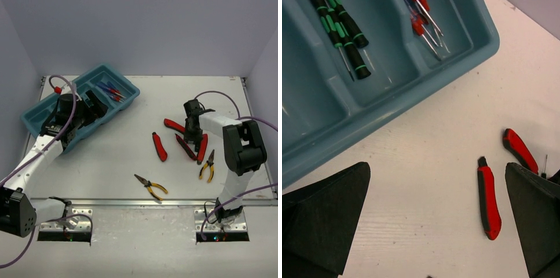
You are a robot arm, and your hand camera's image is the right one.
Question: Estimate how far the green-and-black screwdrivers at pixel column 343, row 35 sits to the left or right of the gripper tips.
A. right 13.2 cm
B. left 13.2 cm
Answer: B

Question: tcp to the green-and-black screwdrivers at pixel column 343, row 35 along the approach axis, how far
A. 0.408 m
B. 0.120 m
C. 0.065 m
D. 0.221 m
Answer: D

